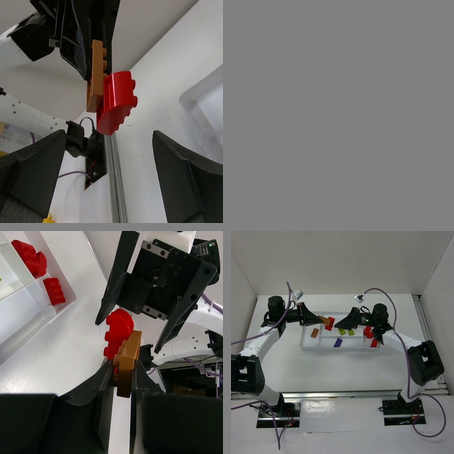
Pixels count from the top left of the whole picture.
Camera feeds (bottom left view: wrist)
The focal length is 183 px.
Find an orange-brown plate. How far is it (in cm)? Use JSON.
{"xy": [127, 363], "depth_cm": 11.9}
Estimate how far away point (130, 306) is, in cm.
27.4
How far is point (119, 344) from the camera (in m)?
0.17
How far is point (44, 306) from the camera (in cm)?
42.5
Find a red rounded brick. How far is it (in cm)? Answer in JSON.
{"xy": [118, 330], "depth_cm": 16.3}
